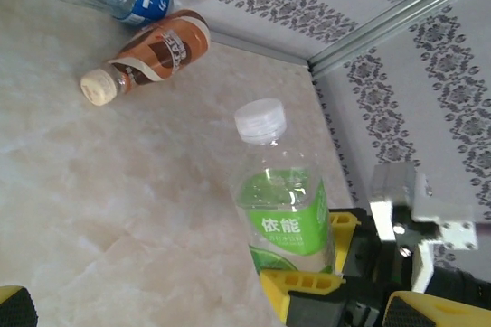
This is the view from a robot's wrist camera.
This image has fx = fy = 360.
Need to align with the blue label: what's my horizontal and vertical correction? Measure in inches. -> left: 2.4 inches and up: 2.9 inches
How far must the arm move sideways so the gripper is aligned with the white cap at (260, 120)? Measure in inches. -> right: 1.3 inches
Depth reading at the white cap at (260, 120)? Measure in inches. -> 8.8 inches
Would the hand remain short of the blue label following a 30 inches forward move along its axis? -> no
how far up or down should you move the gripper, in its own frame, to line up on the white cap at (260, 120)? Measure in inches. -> up: 0.2 inches
